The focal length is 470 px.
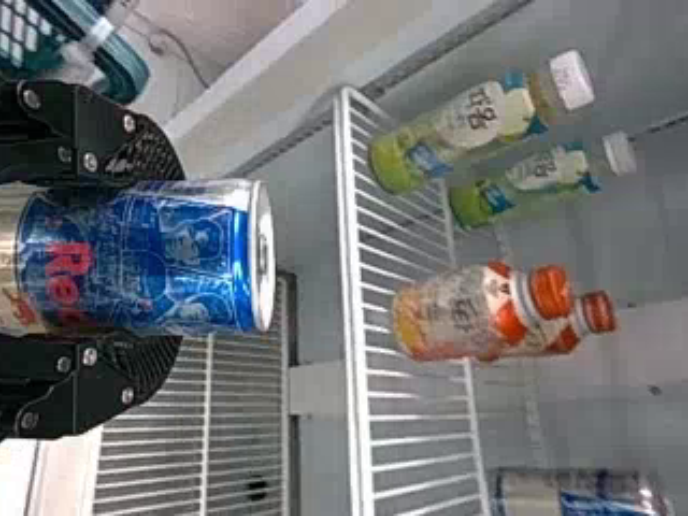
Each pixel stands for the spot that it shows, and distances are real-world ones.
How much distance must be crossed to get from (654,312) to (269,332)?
24.05 inches

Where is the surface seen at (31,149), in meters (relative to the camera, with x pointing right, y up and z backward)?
(-0.077, 0.027, -0.113)

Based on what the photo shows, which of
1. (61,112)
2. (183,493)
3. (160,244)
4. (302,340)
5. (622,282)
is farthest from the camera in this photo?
(302,340)

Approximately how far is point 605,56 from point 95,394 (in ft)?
1.580

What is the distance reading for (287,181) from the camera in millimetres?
603

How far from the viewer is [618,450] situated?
507mm

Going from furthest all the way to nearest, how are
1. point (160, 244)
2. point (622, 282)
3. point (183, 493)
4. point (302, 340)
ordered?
point (302, 340), point (183, 493), point (622, 282), point (160, 244)

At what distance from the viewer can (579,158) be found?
442 millimetres

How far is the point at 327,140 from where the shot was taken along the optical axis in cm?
52.1

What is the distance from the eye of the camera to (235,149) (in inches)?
20.72

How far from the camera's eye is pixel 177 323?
14.4cm

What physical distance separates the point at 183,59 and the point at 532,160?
1144 mm

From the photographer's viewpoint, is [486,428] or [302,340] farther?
[302,340]

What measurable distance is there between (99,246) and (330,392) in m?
0.701

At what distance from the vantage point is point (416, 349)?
37.2cm

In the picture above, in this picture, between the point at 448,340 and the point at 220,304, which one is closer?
the point at 220,304

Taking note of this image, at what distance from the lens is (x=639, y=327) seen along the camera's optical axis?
0.514 m

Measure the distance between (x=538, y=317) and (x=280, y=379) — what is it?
626 millimetres

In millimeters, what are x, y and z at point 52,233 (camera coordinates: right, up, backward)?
(-88, 7, -139)

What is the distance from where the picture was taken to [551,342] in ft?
1.390

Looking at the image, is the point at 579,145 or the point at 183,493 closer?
the point at 579,145

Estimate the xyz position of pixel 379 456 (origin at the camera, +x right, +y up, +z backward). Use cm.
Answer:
(4.6, -26.2, -61.6)

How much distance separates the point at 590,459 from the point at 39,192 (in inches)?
22.93
